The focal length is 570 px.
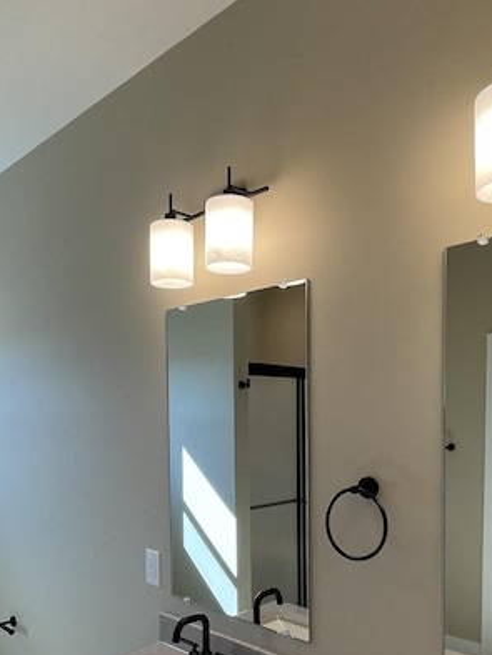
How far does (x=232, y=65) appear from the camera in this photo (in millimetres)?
1733

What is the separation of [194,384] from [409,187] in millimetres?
804

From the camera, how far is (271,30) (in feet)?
5.39

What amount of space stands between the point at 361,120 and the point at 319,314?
43cm

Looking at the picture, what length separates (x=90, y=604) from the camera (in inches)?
78.5

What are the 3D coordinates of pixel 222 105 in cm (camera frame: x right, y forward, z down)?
(-7, 175, -58)

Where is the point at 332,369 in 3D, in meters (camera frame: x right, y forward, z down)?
(0.21, 1.38, 0.11)

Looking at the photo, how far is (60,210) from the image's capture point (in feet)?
7.77

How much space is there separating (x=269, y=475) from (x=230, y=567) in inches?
12.1

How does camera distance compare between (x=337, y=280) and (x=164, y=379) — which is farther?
(x=164, y=379)

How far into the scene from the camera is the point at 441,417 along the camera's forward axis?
117cm

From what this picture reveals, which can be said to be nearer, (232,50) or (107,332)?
(232,50)

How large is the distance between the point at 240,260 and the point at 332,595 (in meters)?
0.87

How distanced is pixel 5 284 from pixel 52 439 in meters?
0.81

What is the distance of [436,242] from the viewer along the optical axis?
124cm

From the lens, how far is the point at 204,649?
137 centimetres

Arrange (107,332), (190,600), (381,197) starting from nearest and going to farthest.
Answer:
(381,197) < (190,600) < (107,332)

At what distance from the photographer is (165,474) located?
177 cm

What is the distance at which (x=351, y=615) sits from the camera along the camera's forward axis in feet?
4.09

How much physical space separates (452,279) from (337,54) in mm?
626

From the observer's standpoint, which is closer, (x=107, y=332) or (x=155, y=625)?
(x=155, y=625)

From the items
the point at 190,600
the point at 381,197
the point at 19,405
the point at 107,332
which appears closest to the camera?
the point at 381,197

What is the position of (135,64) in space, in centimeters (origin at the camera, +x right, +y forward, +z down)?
(-35, 203, -80)
